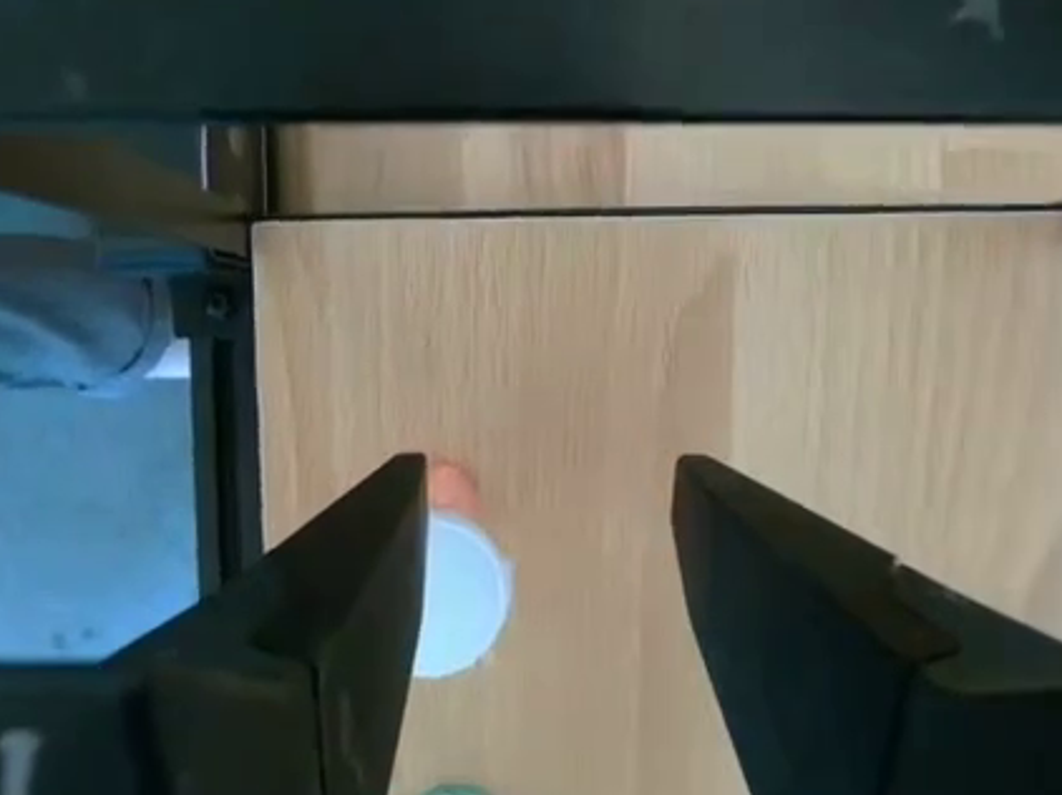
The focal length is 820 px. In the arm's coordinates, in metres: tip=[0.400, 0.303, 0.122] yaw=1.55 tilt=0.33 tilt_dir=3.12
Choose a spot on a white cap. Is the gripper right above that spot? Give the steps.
White cap: pixel (466, 567)
Spot straight below the gripper: (526, 425)
Error right in the image: about -0.013 m
Error up in the image: about -0.015 m
Image right, in the arm's axes = (cos(yaw), sin(yaw)) = (cos(1.55), sin(1.55)) = (0.021, 1.000)
Image up, in the arm's axes = (-sin(yaw), cos(yaw)) = (-1.000, 0.021)
Move = error right * image right + error up * image up = -0.013 * (0.021, 1.000) + (-0.015) * (-1.000, 0.021) = (0.015, -0.013) m
Goal = tip + move = (0.400, 0.303) + (0.015, -0.013) = (0.415, 0.290) m
Distance to move = sqrt(0.015^2 + (-0.013)^2) = 0.01985 m
Lined up (within 0.02 m)? 0.01985 < 0.02, so yes
